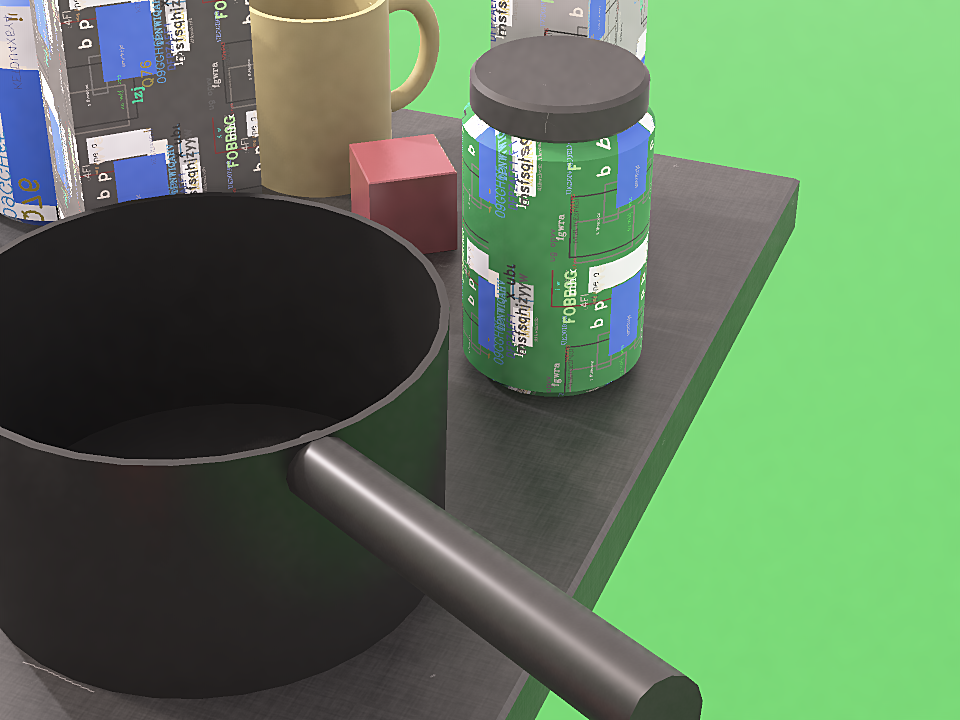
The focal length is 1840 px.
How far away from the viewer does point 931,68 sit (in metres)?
2.94

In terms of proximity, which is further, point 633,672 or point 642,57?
point 642,57

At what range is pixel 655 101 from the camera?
2833 mm

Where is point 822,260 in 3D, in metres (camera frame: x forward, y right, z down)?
(2.425, 0.452, -0.131)

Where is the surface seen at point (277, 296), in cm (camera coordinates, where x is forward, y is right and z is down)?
(69.6, -7.7, -2.4)

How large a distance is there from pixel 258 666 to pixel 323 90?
34.1 cm

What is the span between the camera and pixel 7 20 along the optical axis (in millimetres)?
790

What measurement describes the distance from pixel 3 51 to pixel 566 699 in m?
0.48

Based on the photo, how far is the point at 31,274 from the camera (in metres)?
0.66

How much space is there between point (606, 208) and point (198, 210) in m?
0.15

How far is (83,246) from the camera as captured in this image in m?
0.67

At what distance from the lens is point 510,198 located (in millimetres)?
685

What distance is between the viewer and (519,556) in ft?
2.14

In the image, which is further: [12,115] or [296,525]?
[12,115]

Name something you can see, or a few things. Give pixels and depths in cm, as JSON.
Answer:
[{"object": "mug", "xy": [328, 85], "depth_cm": 84.5}, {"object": "jar", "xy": [555, 213], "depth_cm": 68.3}]

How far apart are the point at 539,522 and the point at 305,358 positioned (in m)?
0.11

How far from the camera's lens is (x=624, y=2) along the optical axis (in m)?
0.77

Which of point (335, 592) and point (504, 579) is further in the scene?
point (335, 592)
